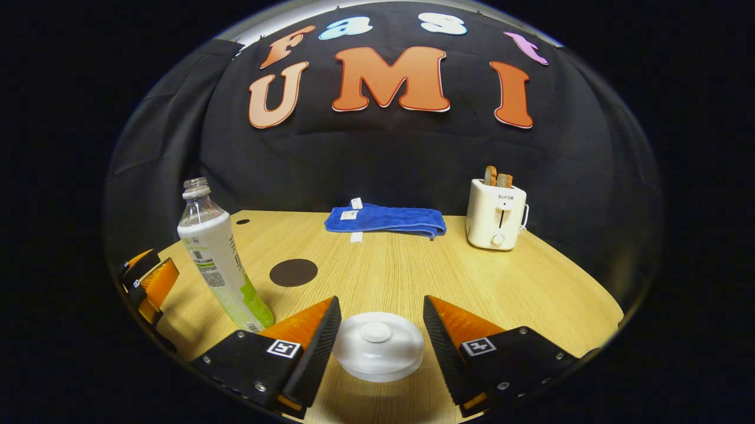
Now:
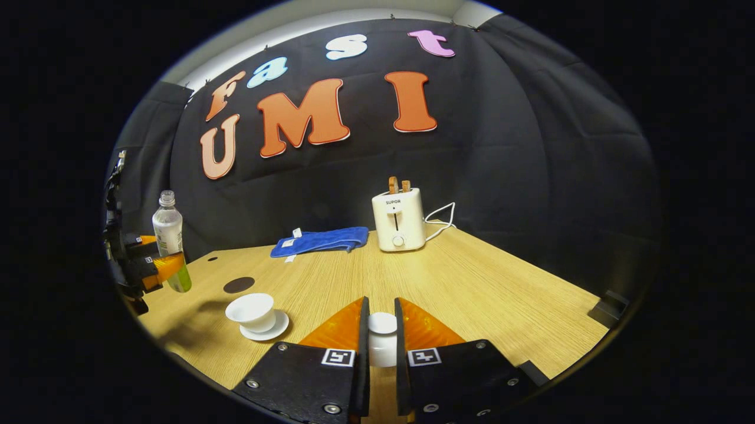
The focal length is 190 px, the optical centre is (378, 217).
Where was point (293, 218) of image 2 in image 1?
[354, 185]
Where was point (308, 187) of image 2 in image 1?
[387, 155]
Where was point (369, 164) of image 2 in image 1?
[462, 145]
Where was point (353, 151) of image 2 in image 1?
[445, 127]
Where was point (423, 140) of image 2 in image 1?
[515, 136]
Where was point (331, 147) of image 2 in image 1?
[424, 117]
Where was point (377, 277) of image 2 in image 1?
[485, 279]
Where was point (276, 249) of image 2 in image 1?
[333, 220]
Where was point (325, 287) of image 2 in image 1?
[431, 288]
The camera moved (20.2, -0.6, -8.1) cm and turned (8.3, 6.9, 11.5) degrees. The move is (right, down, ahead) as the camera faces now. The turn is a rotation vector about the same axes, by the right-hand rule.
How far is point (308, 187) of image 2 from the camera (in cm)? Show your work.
Same point in image 1: (387, 155)
Lens distortion: too large to triangulate
Depth by eye: about 74.1 cm
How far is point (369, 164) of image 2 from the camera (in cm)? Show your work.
Same point in image 1: (462, 145)
Lens distortion: too large to triangulate
Depth by eye: about 72.0 cm
